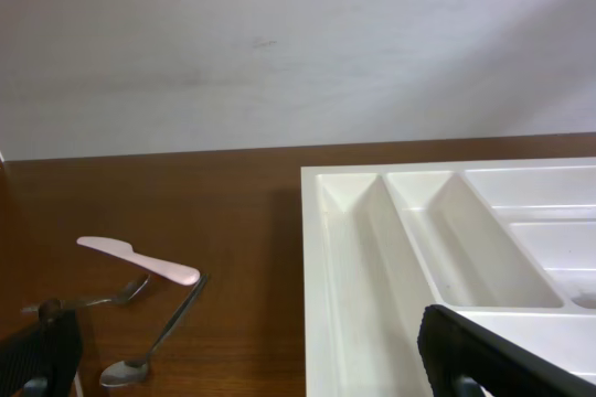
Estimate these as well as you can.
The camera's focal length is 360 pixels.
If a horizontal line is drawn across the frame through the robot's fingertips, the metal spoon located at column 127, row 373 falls below it.
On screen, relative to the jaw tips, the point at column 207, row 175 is higher.
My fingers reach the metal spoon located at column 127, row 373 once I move 93 mm to the left, 162 mm down and 111 mm forward.
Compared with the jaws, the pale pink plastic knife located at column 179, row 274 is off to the left.
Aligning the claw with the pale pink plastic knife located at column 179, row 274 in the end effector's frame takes 74 mm to the left and 154 mm down.
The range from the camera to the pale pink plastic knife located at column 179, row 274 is 361 mm.
